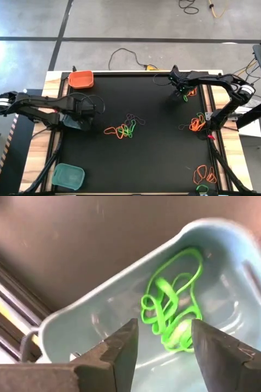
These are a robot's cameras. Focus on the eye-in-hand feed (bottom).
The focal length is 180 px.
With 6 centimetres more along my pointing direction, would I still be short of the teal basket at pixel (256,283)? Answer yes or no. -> no
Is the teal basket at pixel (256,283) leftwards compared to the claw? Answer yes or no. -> no
